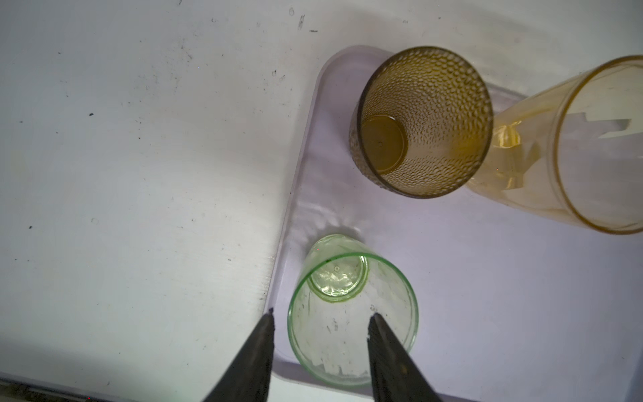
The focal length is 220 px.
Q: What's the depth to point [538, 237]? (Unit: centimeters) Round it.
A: 21 cm
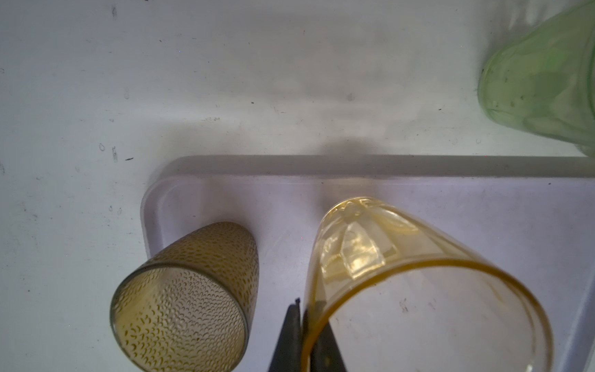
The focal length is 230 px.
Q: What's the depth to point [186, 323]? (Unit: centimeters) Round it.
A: 16 cm
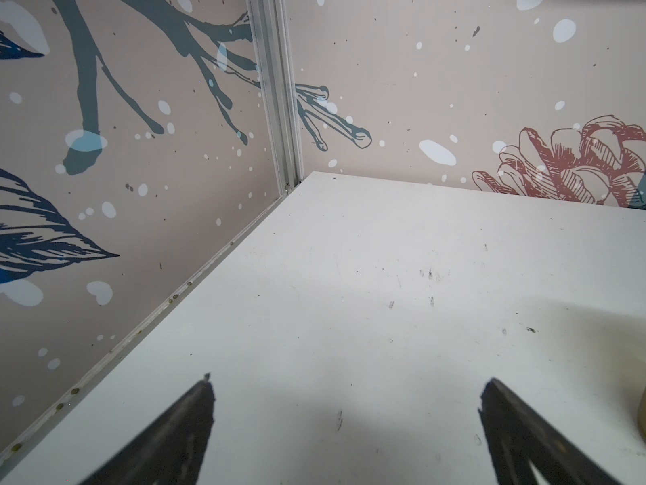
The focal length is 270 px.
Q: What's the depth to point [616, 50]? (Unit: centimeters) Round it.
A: 30 cm
